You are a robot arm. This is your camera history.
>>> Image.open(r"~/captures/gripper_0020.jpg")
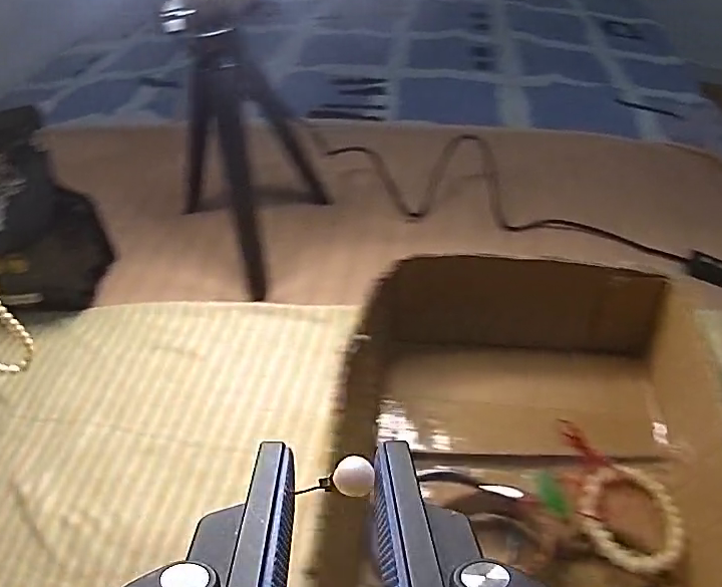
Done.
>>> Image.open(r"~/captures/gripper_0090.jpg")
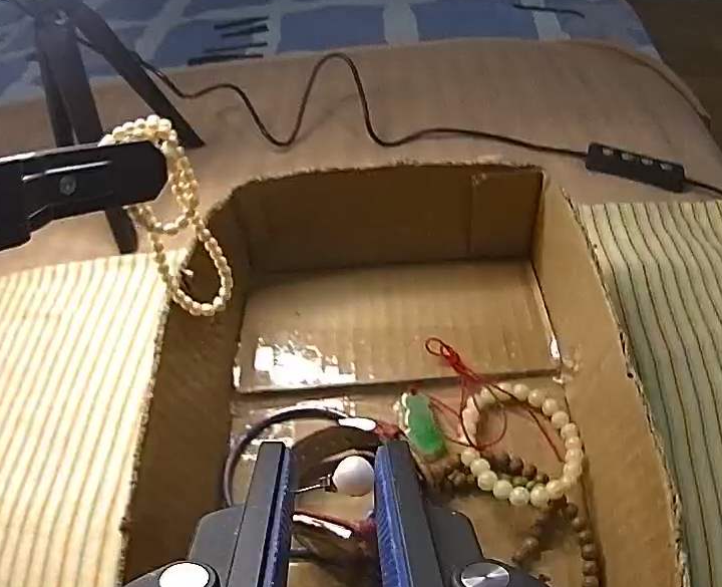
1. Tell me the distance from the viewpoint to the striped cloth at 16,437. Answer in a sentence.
The striped cloth at 16,437 lies at roughly 285mm from the camera.
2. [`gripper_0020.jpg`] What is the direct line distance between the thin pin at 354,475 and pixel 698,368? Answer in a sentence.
Going straight from the thin pin at 354,475 to pixel 698,368 covers 229mm.
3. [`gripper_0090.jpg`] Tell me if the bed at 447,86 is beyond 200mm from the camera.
Yes.
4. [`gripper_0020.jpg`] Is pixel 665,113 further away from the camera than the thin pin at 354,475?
Yes.
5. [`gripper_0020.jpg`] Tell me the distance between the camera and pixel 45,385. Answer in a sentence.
From where the picture was taken, pixel 45,385 is about 354mm away.
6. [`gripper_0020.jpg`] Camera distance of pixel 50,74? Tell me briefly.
From the lens, pixel 50,74 is about 829mm away.
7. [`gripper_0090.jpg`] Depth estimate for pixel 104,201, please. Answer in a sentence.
Relative to the camera, pixel 104,201 sits at a depth of 151mm.
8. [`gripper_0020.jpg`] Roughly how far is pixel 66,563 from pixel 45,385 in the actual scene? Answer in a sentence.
The vector from pixel 66,563 to pixel 45,385 has a length of 129mm.
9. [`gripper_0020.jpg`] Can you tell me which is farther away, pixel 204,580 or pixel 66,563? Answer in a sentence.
Seen from the camera, of pixel 204,580 and pixel 66,563 the further one is pixel 66,563.
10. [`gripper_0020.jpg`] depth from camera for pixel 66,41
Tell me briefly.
Along the camera's viewing axis, pixel 66,41 is 948mm out.
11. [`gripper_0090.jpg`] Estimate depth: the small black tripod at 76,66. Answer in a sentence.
The camera's distance to the small black tripod at 76,66 comes out to 335mm.
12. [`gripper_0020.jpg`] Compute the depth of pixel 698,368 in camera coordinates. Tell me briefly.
Along the camera's viewing axis, pixel 698,368 is 275mm out.
